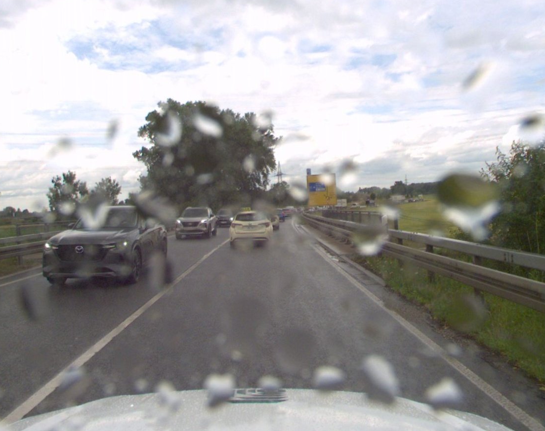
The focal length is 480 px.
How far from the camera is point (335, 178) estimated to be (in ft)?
226

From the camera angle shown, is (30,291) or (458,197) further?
(458,197)

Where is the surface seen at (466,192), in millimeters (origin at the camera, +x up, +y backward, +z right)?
(517, -11063, 4306)

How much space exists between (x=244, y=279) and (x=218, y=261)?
372cm

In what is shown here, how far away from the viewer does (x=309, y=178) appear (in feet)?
227

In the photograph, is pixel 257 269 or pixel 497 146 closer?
pixel 497 146

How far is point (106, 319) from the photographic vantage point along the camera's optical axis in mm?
6819

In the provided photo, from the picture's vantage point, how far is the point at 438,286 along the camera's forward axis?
851 cm

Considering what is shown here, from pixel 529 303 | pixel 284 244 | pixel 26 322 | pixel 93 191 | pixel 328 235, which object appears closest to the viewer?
pixel 529 303

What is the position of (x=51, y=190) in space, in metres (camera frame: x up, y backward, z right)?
(3.35, -62.35, -29.78)

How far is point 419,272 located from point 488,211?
1630 mm

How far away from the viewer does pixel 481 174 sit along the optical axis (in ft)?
32.5

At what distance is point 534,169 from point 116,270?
8.48 meters

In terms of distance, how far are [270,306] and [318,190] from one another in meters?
62.3

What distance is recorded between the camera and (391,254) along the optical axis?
10.8m

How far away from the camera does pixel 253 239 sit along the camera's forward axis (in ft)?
61.0

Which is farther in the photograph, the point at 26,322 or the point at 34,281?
the point at 34,281

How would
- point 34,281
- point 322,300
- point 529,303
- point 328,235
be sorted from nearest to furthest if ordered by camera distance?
point 529,303 < point 322,300 < point 34,281 < point 328,235

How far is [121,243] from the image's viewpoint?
10.3 m

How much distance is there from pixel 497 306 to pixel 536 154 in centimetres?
371

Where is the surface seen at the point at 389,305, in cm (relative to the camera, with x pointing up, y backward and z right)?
(-137, -755, 177)

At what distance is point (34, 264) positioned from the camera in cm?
1359

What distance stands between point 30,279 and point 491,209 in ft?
32.3
